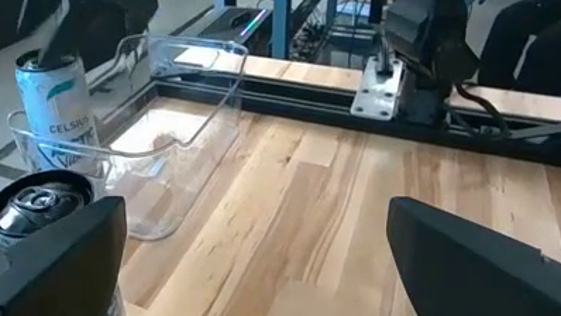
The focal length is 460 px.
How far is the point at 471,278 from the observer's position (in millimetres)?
83

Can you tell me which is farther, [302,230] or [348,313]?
[302,230]

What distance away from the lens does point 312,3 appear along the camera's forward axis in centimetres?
219.8

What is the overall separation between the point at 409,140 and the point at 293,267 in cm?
25.6

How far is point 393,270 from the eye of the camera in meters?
0.410

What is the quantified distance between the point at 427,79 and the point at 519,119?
134mm

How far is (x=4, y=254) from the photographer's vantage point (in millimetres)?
69

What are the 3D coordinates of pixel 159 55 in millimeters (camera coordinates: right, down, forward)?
(-190, -161, 695)

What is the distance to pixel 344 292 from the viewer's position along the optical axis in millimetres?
387

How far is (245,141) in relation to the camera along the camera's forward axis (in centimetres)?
56.9

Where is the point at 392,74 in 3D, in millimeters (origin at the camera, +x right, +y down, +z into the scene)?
(160, -122, 684)

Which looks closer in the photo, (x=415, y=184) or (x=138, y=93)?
(x=415, y=184)

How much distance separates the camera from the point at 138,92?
625 mm

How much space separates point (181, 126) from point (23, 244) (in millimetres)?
528

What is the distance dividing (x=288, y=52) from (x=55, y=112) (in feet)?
4.744

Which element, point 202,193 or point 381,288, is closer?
point 381,288

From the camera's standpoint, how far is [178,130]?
58.0cm

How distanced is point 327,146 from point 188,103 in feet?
0.686

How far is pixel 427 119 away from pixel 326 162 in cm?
13.8

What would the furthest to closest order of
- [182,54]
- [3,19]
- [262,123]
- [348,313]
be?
[3,19] > [182,54] > [262,123] > [348,313]

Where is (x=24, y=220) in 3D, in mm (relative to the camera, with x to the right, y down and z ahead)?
(-128, 32, 216)

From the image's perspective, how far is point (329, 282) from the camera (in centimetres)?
39.4

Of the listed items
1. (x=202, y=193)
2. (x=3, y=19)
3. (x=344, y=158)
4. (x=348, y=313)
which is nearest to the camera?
(x=348, y=313)
